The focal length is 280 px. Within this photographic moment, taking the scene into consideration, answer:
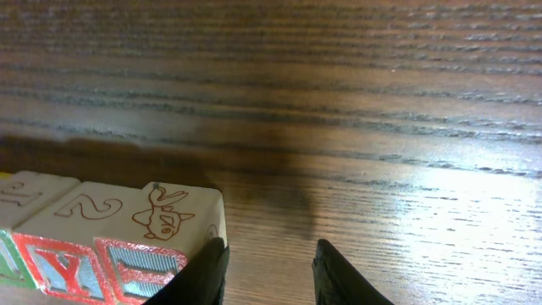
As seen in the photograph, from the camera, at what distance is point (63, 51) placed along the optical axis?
0.090 meters

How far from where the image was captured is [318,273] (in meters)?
0.088

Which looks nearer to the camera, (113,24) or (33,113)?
(113,24)

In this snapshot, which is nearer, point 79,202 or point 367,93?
point 367,93

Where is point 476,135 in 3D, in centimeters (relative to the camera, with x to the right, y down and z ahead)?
(6.0, -0.5, 7.8)

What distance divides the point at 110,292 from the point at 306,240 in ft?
0.234

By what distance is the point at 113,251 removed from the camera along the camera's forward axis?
8.3cm

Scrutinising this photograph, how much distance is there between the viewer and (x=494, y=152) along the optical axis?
0.258 feet

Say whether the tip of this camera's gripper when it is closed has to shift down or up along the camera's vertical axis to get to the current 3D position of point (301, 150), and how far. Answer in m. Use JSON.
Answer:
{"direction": "up", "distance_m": 0.035}

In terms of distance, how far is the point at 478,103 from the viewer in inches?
2.93

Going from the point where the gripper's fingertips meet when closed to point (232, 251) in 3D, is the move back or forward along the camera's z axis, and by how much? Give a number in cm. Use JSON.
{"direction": "forward", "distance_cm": 2.0}

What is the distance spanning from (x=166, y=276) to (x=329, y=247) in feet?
0.166

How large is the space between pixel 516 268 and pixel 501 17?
8.3 cm

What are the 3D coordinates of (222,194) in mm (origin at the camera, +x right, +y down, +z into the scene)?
(-17, 16, 103)

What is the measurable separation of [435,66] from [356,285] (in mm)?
60

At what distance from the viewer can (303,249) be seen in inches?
4.24

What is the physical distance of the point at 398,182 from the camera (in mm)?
88

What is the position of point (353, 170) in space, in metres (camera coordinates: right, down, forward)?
(0.028, 0.006, 0.090)

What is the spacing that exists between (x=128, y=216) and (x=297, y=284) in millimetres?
73

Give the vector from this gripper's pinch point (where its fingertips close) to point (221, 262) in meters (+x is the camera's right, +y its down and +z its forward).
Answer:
(-0.015, 0.001, -0.006)

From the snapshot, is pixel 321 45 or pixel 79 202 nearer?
pixel 321 45

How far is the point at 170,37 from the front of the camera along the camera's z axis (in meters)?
0.082

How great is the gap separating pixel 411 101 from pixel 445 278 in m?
0.070

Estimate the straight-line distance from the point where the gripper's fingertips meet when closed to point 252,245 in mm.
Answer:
18

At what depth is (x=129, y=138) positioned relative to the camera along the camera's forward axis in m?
0.100
